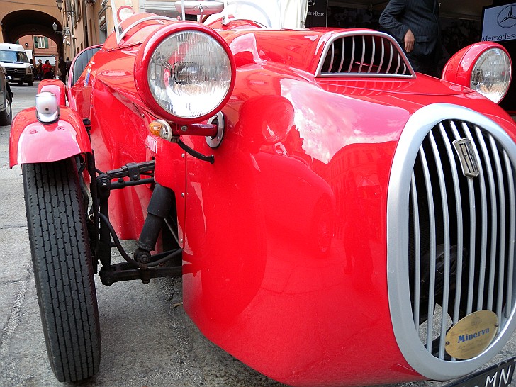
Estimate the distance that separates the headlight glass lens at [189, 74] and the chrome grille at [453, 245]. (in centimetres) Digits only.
63.3

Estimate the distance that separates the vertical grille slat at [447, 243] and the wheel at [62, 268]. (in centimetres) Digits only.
85.7

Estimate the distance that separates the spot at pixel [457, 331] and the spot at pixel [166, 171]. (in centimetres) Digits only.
78.2

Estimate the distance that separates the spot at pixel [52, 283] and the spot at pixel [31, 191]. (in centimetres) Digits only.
22.1

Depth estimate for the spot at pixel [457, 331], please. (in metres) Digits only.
1.532

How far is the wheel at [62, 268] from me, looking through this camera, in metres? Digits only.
1.721

